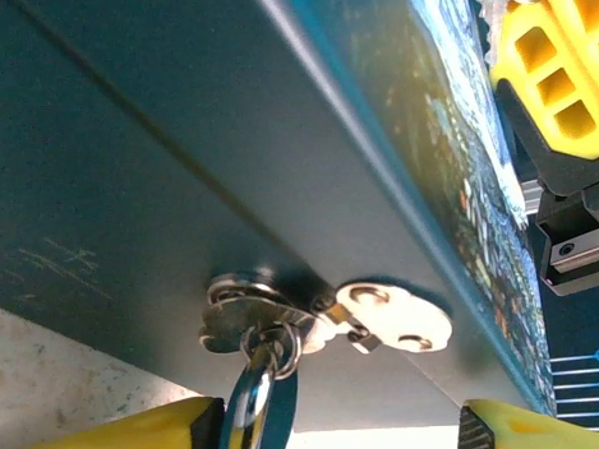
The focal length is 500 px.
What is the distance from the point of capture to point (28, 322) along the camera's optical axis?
89mm

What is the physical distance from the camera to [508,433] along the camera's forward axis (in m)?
0.07

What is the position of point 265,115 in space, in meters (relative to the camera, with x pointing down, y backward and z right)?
(-0.010, -0.046, -0.003)

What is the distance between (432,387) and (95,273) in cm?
7.0

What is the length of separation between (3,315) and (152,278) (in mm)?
32

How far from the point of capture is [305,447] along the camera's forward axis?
0.500ft

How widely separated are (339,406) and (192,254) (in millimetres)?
71

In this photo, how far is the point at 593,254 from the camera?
0.15m

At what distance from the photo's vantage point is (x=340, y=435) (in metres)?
0.17

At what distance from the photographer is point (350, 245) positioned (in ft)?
0.20

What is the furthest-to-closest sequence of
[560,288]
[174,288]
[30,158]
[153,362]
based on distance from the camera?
[560,288] > [153,362] > [174,288] > [30,158]

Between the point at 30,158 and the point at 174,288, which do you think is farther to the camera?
the point at 174,288

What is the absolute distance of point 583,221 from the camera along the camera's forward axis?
0.17 m

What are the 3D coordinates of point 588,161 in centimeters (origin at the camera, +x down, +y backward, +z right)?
(-1.8, -13.3, 8.0)

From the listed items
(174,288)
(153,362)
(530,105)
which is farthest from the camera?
(530,105)

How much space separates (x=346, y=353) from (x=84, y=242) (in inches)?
1.97

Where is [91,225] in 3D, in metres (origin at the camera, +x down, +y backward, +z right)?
(0.000, -0.064, -0.026)

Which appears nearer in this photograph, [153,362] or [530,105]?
[153,362]

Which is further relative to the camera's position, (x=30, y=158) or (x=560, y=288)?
(x=560, y=288)

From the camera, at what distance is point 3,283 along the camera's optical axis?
3.09 inches

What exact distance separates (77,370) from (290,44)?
0.263 ft

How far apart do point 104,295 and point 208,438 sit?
0.098 ft

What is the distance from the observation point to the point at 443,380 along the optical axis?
0.10m
